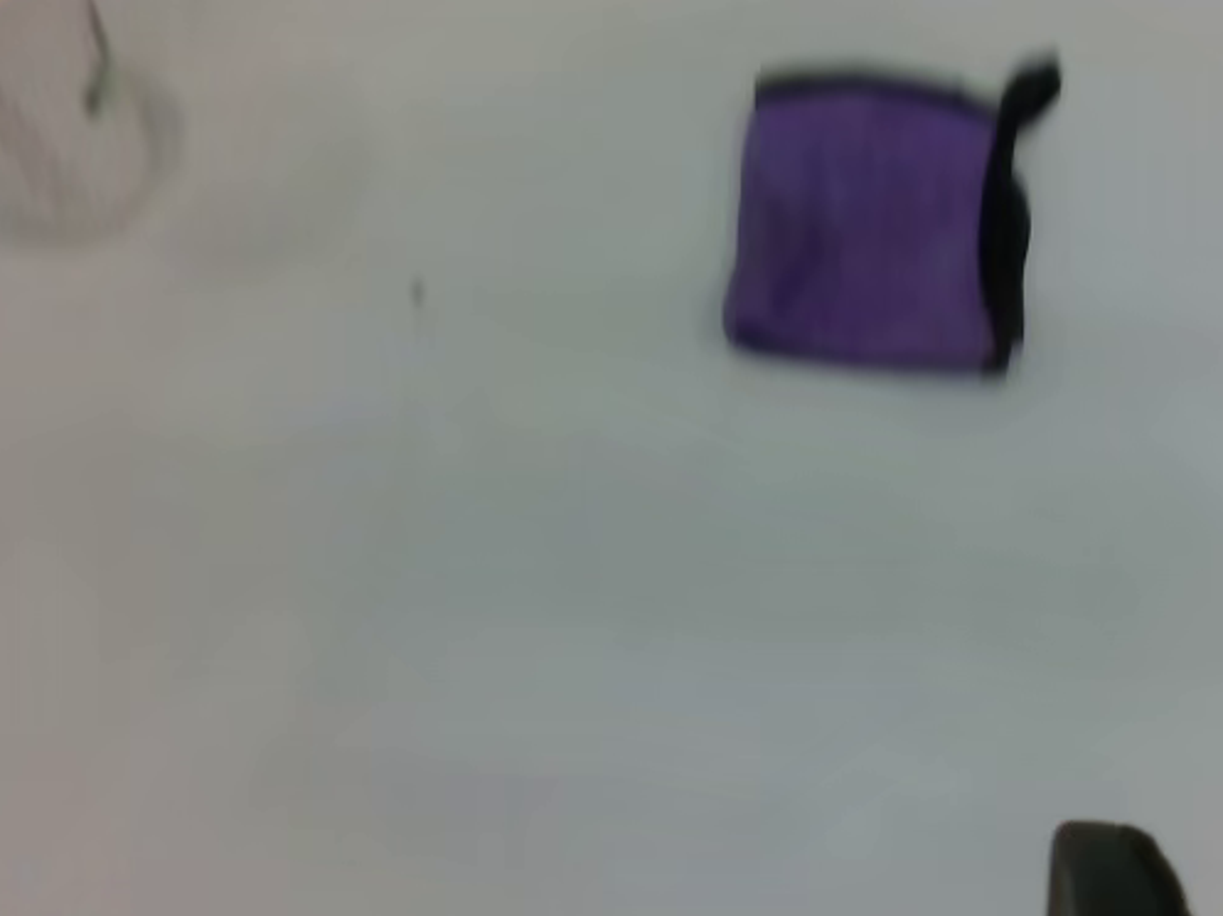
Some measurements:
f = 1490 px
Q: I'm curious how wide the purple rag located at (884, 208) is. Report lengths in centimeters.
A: 10.9
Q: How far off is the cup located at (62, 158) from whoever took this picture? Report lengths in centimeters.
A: 53.8
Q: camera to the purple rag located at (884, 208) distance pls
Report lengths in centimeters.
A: 56.2
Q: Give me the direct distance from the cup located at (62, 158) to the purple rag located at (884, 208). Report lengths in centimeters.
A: 29.6
